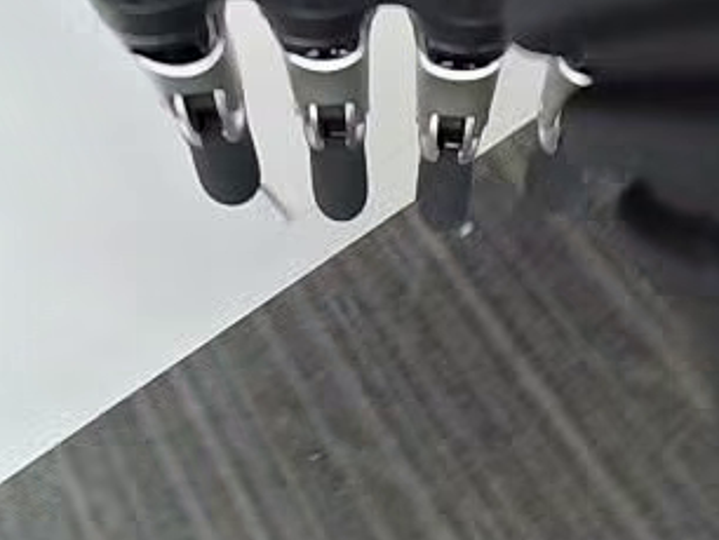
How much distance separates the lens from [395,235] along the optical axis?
0.801m

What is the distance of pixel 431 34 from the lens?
0.400 feet

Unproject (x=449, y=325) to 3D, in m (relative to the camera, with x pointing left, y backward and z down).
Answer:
(-0.092, -0.740, 0.056)

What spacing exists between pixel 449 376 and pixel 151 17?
63.9cm

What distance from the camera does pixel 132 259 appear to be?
701 millimetres

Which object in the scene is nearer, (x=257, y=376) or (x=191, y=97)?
(x=191, y=97)

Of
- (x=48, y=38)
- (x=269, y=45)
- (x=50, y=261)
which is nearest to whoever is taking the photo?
(x=48, y=38)

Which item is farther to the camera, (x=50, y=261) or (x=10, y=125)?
(x=50, y=261)

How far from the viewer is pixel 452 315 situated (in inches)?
29.24

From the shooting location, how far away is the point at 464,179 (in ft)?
0.555

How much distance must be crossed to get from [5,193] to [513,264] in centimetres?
44.0

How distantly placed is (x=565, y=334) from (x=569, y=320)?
1.5cm

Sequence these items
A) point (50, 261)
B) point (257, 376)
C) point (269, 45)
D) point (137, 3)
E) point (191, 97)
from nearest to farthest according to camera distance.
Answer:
point (137, 3), point (191, 97), point (269, 45), point (50, 261), point (257, 376)

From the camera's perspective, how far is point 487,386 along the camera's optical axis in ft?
2.298

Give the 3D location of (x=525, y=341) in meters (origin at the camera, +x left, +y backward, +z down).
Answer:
(-0.162, -0.704, 0.069)

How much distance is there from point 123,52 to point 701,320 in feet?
1.756

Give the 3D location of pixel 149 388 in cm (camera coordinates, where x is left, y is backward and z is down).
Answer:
(23.3, -84.8, 13.5)

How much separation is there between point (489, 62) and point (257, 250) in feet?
2.115

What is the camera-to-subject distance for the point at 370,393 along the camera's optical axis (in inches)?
29.35

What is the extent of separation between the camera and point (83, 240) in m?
0.657

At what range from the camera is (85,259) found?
676 millimetres

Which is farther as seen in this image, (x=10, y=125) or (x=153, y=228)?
(x=153, y=228)

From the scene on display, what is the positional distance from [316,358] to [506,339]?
0.674ft
